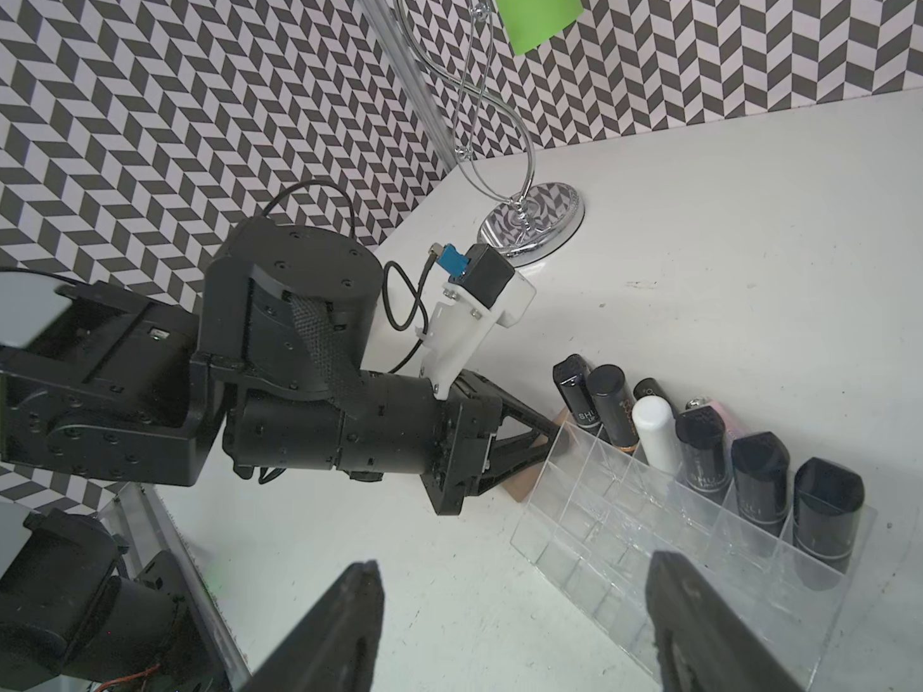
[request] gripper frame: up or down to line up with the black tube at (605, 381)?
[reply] Down
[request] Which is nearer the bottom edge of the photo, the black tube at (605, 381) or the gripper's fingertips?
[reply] The gripper's fingertips
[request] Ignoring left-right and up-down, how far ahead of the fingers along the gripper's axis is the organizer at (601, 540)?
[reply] ~4.8in
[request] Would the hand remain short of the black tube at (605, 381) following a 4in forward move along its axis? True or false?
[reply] True
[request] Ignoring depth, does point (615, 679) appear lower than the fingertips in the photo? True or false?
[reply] True
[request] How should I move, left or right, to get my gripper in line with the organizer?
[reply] Right
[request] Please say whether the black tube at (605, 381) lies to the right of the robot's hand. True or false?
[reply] True
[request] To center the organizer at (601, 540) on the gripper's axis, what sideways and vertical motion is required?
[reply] Right by 2.7in / down by 5.5in
